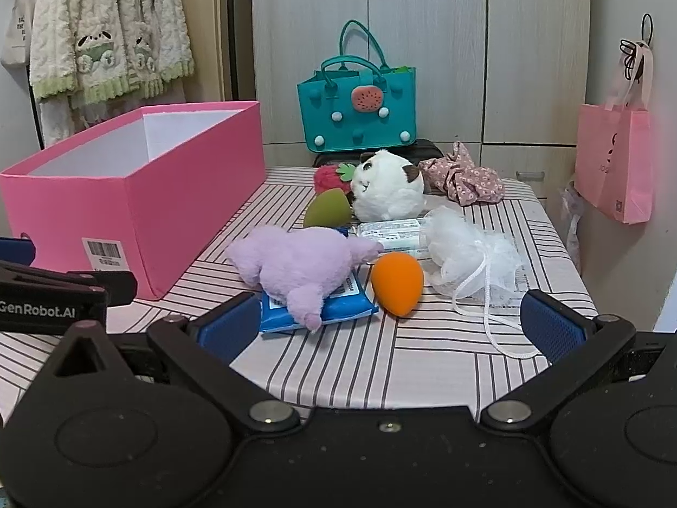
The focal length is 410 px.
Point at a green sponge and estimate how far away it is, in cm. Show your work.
Location: (330, 209)
Opposite edges: (307, 208), (350, 208)
Apparent size = 350 − 307 = 43 px
True size ≈ 4.5 cm
Depth = focal length × true size / apparent size = 410 × 4.5 / 43 = 42.9 cm
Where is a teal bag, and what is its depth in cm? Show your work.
Location: (366, 108)
Opposite edges: (297, 87), (414, 82)
Apparent size = √((414 − 297)² + (87 − 82)²) = 117 px
True size ≈ 30.3 cm
Depth = focal length × true size / apparent size = 410 × 30.3 / 117 = 106.2 cm
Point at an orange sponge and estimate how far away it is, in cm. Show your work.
Location: (396, 275)
Opposite edges: (383, 307), (409, 256)
Apparent size = √((409 − 383)² + (307 − 256)²) = 57 px
True size ≈ 4.4 cm
Depth = focal length × true size / apparent size = 410 × 4.4 / 57 = 31.6 cm
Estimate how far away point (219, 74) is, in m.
1.26
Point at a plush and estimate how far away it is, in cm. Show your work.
Location: (387, 187)
Opposite edges: (351, 188), (423, 182)
Apparent size = √((423 − 351)² + (188 − 182)²) = 72 px
True size ≈ 7.3 cm
Depth = focal length × true size / apparent size = 410 × 7.3 / 72 = 41.6 cm
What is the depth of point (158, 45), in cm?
107.3
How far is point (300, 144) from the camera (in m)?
1.25
